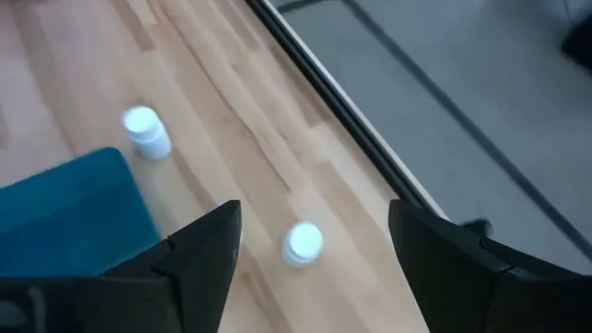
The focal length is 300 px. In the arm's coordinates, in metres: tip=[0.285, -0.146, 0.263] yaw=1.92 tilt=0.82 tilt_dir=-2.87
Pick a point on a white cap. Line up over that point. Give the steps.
White cap: pixel (141, 119)
Going straight down, the gripper lands at: (282, 283)
Gap right in the picture ≈ -0.171 m
Gap up in the picture ≈ 0.167 m
Picture right, in the arm's axes = (cos(yaw), sin(yaw)) = (cos(1.92), sin(1.92)) = (-0.342, 0.940)
Picture up, in the arm's axes = (-sin(yaw), cos(yaw)) = (-0.940, -0.342)
Move = gap right × picture right + gap up × picture up = -0.171 × (-0.342, 0.940) + 0.167 × (-0.940, -0.342) = (-0.098, -0.218) m
Target = tip + move = (0.285, -0.146) + (-0.098, -0.218) = (0.187, -0.364) m
Length of the move = √((-0.098)² + (-0.218)²) = 0.239 m
Lined up before the move (within 0.02 m)? 0.239 ≥ 0.02, so no
